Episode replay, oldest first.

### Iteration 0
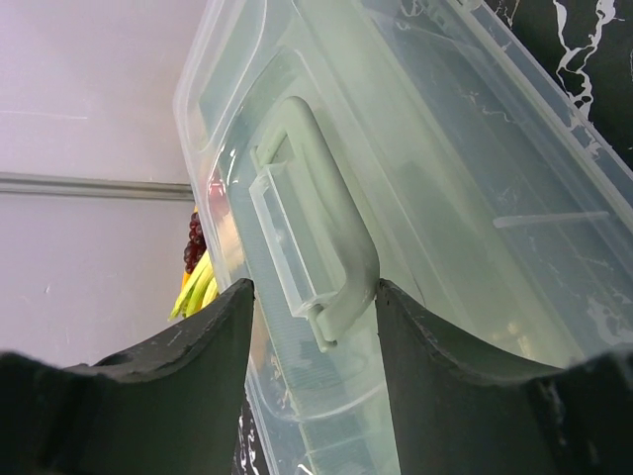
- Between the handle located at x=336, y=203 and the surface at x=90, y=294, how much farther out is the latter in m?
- 0.556 meters

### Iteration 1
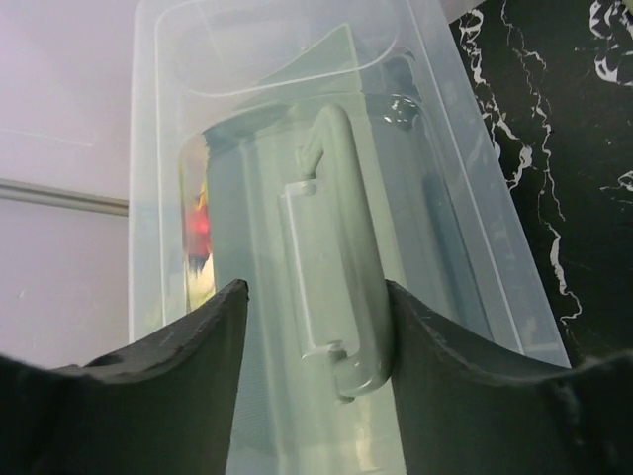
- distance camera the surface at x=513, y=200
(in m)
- 0.363 meters
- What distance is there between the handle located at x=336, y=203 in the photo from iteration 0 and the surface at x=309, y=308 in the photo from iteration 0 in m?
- 0.048 meters

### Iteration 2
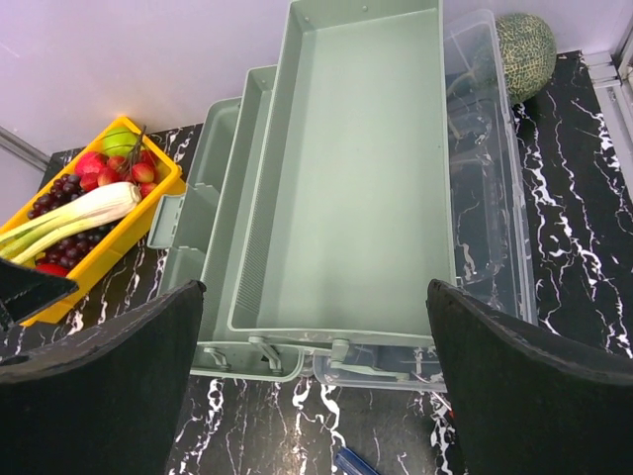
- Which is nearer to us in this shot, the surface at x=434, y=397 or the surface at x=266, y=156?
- the surface at x=266, y=156
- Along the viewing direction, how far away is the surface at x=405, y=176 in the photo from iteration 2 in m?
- 0.349 meters
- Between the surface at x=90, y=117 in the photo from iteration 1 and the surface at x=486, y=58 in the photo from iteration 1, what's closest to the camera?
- the surface at x=486, y=58 in the photo from iteration 1
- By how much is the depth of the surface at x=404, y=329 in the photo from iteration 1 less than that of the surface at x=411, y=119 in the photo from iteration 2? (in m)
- 0.261 meters
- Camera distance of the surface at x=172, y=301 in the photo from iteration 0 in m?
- 0.808 meters
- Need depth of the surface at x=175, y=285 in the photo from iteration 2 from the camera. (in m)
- 0.537 meters
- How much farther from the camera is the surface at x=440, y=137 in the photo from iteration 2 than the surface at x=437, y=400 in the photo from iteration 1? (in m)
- 0.272 meters
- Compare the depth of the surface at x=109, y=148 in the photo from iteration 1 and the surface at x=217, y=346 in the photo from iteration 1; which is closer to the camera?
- the surface at x=217, y=346 in the photo from iteration 1
